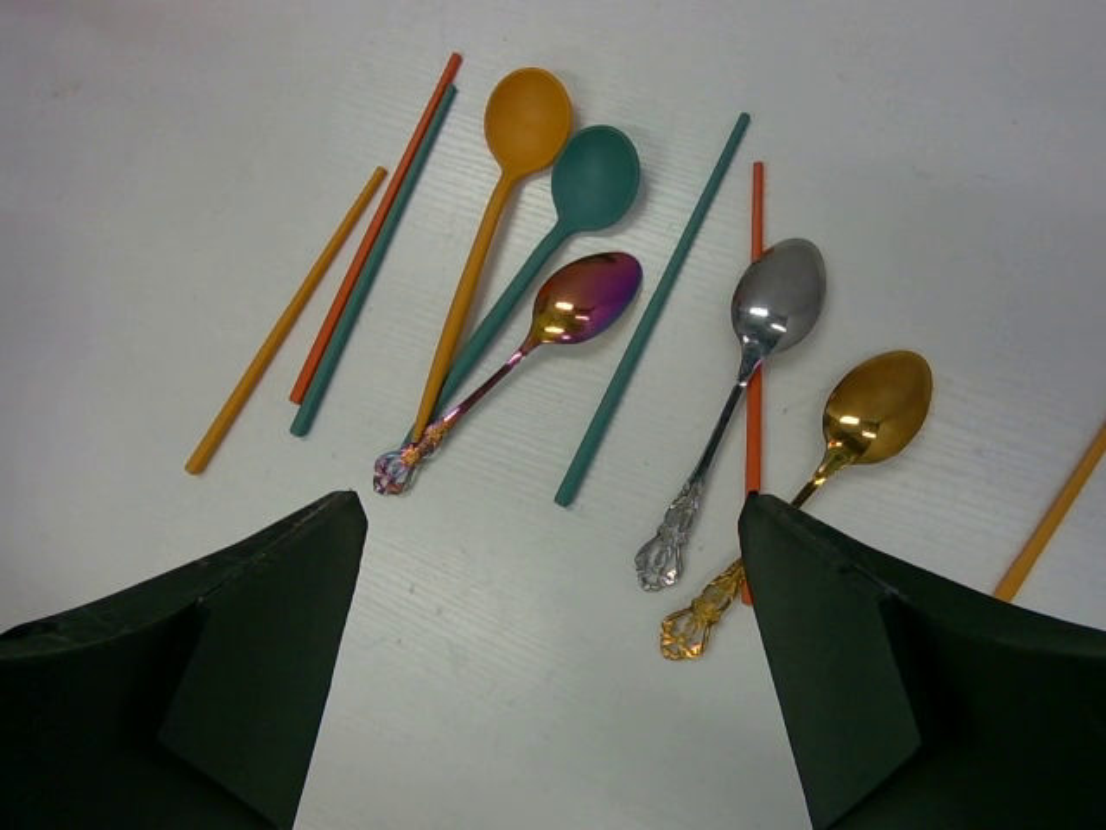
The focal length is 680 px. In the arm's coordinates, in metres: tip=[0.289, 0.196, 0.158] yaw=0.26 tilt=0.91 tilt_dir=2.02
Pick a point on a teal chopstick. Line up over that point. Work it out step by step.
Teal chopstick: pixel (584, 453)
Where the gripper would land: (638, 468)
Gap right in the picture ≈ -0.023 m
Gap up in the picture ≈ 0.007 m
Picture right, in the arm's axes = (cos(yaw), sin(yaw)) = (cos(0.26), sin(0.26)) = (0.966, 0.257)
Picture up, in the arm's axes = (-sin(yaw), cos(yaw)) = (-0.257, 0.966)
Move = gap right × picture right + gap up × picture up = -0.023 × (0.966, 0.257) + 0.007 × (-0.257, 0.966) = (-0.024, 0.001) m
Goal = tip + move = (0.289, 0.196) + (-0.024, 0.001) = (0.265, 0.197) m
Length of the move = √((-0.024)² + 0.001²) = 0.024 m
Already lined up (within 0.02 m)? 0.024 ≥ 0.02, so no
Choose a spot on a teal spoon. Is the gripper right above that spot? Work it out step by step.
Teal spoon: pixel (597, 172)
Where the gripper would land: (638, 468)
Gap right in the picture ≈ -0.014 m
Gap up in the picture ≈ 0.128 m
Picture right, in the arm's axes = (cos(yaw), sin(yaw)) = (cos(0.26), sin(0.26)) = (0.966, 0.257)
Picture up, in the arm's axes = (-sin(yaw), cos(yaw)) = (-0.257, 0.966)
Move = gap right × picture right + gap up × picture up = -0.014 × (0.966, 0.257) + 0.128 × (-0.257, 0.966) = (-0.046, 0.120) m
Goal = tip + move = (0.289, 0.196) + (-0.046, 0.120) = (0.243, 0.316) m
Length of the move = √((-0.046)² + 0.120²) = 0.129 m
Lined up (within 0.02 m)? 0.129 ≥ 0.02, so no
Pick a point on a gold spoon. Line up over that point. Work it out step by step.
Gold spoon: pixel (877, 407)
Where the gripper would land: (638, 468)
Gap right in the picture ≈ 0.095 m
Gap up in the picture ≈ 0.026 m
Picture right, in the arm's axes = (cos(yaw), sin(yaw)) = (cos(0.26), sin(0.26)) = (0.966, 0.257)
Picture up, in the arm's axes = (-sin(yaw), cos(yaw)) = (-0.257, 0.966)
Move = gap right × picture right + gap up × picture up = 0.095 × (0.966, 0.257) + 0.026 × (-0.257, 0.966) = (0.085, 0.050) m
Goal = tip + move = (0.289, 0.196) + (0.085, 0.050) = (0.374, 0.246) m
Length of the move = √(0.085² + 0.050²) = 0.099 m
Already lined up (within 0.02 m)? 0.099 ≥ 0.02, so no
